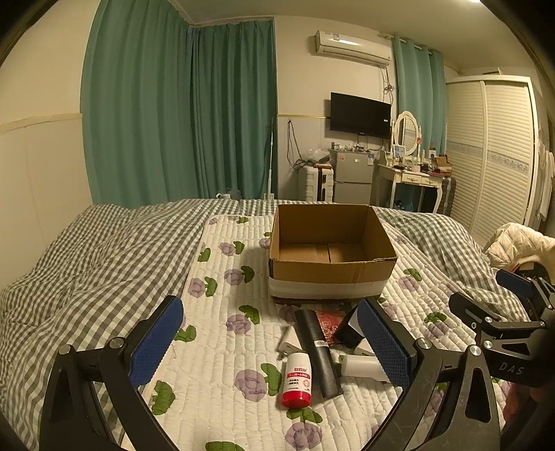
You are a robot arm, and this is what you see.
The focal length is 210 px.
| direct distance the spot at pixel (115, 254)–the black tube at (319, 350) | 39.9 cm |
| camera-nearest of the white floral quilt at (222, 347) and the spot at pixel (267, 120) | the white floral quilt at (222, 347) |
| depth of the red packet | 31.3 cm |
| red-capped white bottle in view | yep |
